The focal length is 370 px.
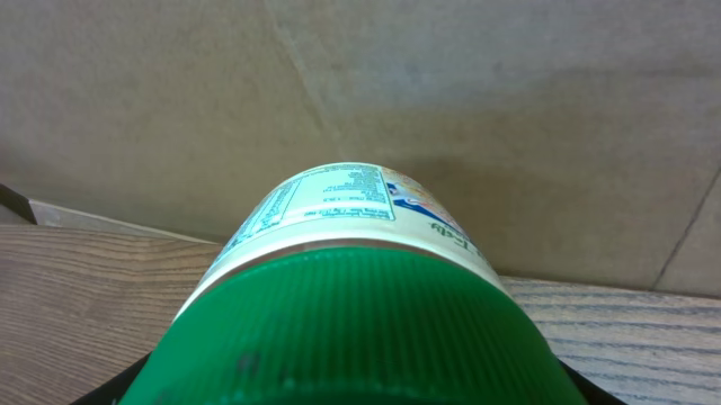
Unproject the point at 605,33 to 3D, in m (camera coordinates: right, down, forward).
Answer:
(0.071, -0.048, 0.103)

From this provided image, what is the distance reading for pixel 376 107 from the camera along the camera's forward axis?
0.150 meters

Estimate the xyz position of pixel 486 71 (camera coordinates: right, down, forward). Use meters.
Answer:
(0.043, -0.044, 0.123)

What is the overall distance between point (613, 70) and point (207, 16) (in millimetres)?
142

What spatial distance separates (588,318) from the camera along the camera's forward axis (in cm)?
18.4

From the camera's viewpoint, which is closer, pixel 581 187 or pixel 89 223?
pixel 581 187

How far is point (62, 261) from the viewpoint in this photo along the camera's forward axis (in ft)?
1.227

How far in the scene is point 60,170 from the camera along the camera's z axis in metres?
0.373

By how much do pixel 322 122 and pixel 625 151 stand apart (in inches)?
4.69

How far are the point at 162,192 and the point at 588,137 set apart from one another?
303 millimetres

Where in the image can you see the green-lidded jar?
(349, 325)

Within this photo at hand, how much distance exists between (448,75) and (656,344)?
0.159m

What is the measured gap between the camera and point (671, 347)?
0.545 feet

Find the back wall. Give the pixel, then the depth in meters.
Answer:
(507, 101), 0.129 meters

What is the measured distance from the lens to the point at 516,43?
4.44 inches

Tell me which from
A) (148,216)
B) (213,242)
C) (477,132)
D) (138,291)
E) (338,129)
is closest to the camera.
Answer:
(477,132)

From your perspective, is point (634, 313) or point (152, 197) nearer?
point (634, 313)

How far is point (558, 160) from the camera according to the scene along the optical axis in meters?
0.142

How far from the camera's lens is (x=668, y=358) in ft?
0.537
